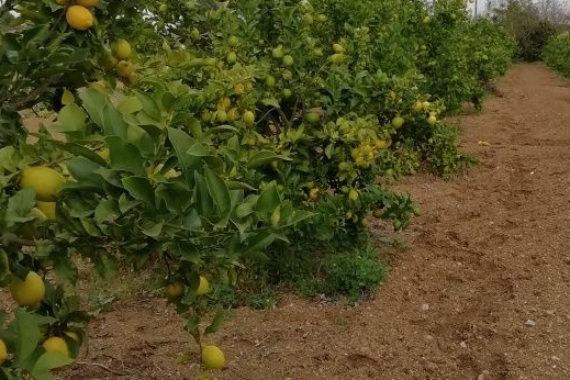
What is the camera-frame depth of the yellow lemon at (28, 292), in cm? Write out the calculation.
Edges: (31, 271), (30, 308)
Actual size parallel to the image plane ≈ 6.1 cm
Apparent size = √((31 - 30)² + (308 - 271)²) = 37 px
Focal length ≈ 750 px
Distance = focal length × actual size / apparent size = 750 × 6.1 / 37 = 123.6 cm
